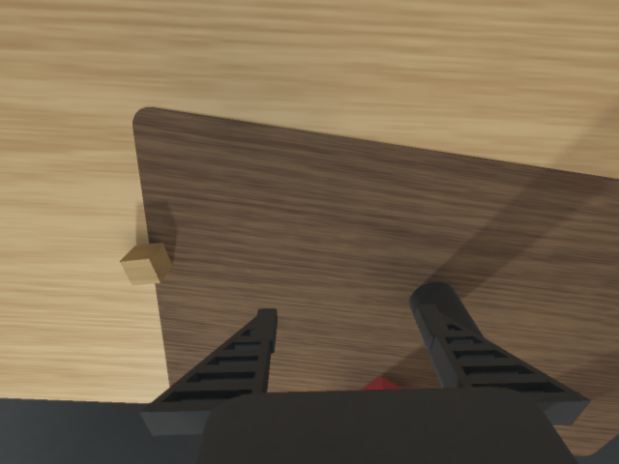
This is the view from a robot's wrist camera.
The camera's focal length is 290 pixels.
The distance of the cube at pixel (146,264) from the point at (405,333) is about 20.8 cm.
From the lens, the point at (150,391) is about 29.5 cm away.
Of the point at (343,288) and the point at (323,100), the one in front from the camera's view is the point at (323,100).
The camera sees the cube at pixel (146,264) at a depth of 19.3 cm.
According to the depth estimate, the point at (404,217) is 19.7 cm from the camera.
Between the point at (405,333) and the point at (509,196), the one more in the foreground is the point at (509,196).
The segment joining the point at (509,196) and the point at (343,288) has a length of 12.8 cm.
